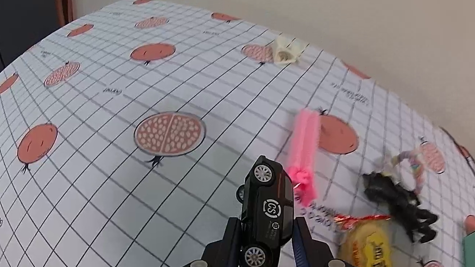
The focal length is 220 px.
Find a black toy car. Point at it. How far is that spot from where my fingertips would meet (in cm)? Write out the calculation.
Where the fingertips would meet: at (263, 225), depth ≈ 13.1 cm
Black toy car: at (265, 219), depth ≈ 10.8 cm
Ahead = object depth - fingertip depth = 10.8 - 13.1 = -2.3 cm
Right of the fingertips ≈ 0.1 cm
Down from the fingertips ≈ -0.9 cm
Total distance = sqrt(ahead^2 + right^2 + down^2) = sqrt((-2.3)^2 + 0.1^2 + (-0.9)^2) = 2.5 cm
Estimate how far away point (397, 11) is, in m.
0.288
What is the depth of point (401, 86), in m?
0.387
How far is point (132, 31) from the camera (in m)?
0.316
